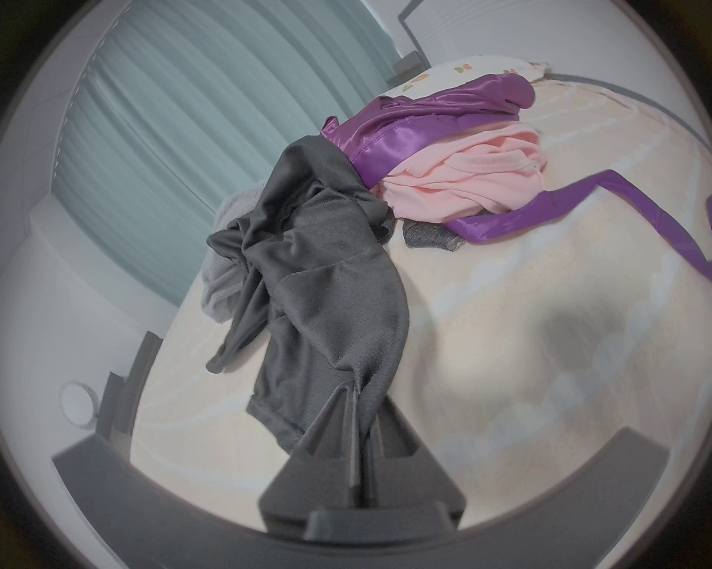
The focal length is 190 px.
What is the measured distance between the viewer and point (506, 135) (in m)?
0.100

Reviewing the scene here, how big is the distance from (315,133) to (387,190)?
1258 millimetres

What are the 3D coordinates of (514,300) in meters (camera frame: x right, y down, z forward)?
(0.083, 0.008, 0.082)

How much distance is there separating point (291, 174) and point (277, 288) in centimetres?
11.9

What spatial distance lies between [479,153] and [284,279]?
0.554 ft

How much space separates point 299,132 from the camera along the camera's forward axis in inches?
39.33

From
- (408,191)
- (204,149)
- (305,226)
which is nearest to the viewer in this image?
(408,191)

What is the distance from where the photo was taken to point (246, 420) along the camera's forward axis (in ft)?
0.447

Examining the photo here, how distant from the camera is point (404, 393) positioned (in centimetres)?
9.0

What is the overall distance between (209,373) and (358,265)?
27.1 cm

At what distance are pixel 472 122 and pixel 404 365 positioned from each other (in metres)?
0.192

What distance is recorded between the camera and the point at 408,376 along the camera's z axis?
0.094 meters

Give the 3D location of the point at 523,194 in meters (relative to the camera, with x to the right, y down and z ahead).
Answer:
(0.106, -0.058, 0.090)

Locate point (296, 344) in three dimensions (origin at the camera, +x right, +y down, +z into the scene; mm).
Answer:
(-44, 45, 136)

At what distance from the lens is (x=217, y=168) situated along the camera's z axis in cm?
104.0

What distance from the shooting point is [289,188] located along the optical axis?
0.574ft

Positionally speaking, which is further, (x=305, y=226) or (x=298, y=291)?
(x=305, y=226)

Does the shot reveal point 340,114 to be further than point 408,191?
Yes

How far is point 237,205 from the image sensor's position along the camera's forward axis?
0.270m

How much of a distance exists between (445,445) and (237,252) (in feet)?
0.824

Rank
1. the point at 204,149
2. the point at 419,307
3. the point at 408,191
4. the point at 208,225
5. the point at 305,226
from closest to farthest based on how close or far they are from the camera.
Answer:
the point at 419,307 < the point at 408,191 < the point at 305,226 < the point at 204,149 < the point at 208,225

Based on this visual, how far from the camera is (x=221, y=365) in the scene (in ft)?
0.594

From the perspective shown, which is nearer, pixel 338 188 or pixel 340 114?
pixel 338 188
